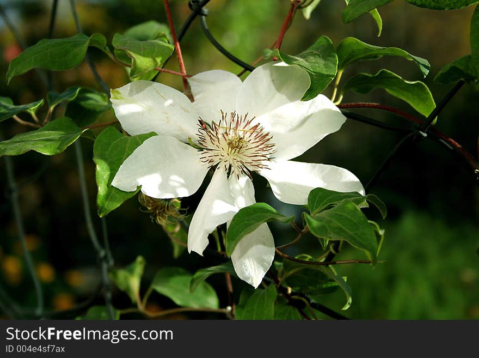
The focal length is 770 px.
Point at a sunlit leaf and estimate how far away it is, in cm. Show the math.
Location: (394, 89)
Edges: (351, 77), (434, 100)
Size in the image = sqrt((434 - 351)**2 + (100 - 77)**2) = 86 px
Physical size ~ 4.8 cm
Depth = focal length * physical size / size in the image = 770 * 4.8 / 86 = 43.0 cm
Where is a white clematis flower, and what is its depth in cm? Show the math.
Location: (228, 147)
Edges: (122, 125), (359, 182)
Size in the image = sqrt((359 - 122)**2 + (182 - 125)**2) = 244 px
Physical size ~ 12.3 cm
Depth = focal length * physical size / size in the image = 770 * 12.3 / 244 = 38.8 cm
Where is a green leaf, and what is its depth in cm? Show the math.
Location: (54, 54)
Edges: (6, 72), (105, 39)
Size in the image = sqrt((105 - 6)**2 + (72 - 39)**2) = 104 px
Physical size ~ 5.5 cm
Depth = focal length * physical size / size in the image = 770 * 5.5 / 104 = 40.7 cm
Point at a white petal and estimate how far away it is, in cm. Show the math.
Location: (252, 243)
Edges: (242, 175), (257, 285)
Size in the image = sqrt((257 - 242)**2 + (285 - 175)**2) = 111 px
Physical size ~ 5.5 cm
Depth = focal length * physical size / size in the image = 770 * 5.5 / 111 = 38.2 cm
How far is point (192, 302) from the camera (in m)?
0.562
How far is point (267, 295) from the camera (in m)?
0.426
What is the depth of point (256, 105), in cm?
39.0
